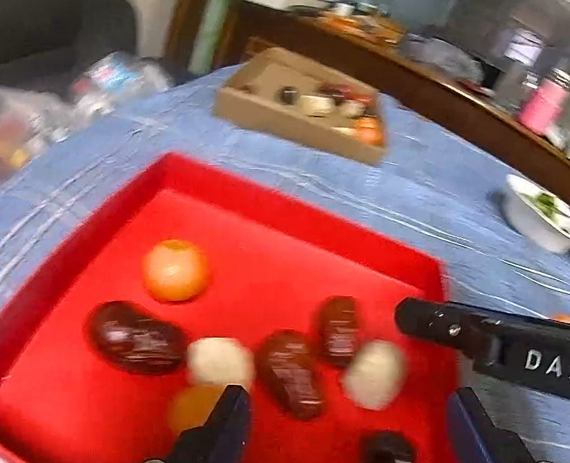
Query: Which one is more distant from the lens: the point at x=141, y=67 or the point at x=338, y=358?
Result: The point at x=141, y=67.
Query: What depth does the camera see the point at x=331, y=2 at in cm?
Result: 105.2 centimeters.
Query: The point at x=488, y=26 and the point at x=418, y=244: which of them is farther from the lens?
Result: The point at x=488, y=26.
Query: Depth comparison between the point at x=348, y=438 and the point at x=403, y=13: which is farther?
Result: The point at x=403, y=13.
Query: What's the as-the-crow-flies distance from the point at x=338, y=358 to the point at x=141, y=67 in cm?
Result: 92.5 centimeters.
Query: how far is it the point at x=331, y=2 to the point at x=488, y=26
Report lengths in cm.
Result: 46.9 centimeters.
